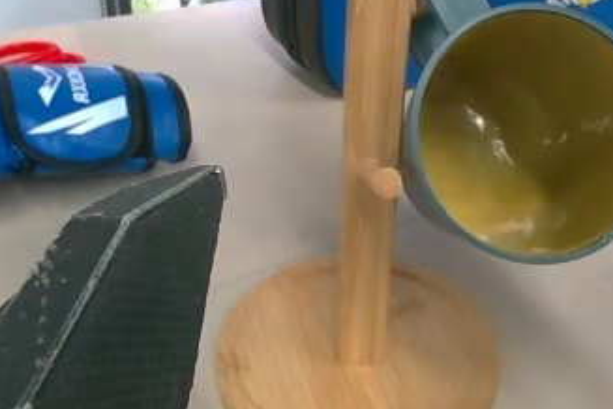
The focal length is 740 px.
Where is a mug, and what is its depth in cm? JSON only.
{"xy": [531, 160], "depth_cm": 29.2}
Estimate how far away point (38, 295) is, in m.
0.07
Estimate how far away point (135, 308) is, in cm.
7.2
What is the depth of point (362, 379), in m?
0.28
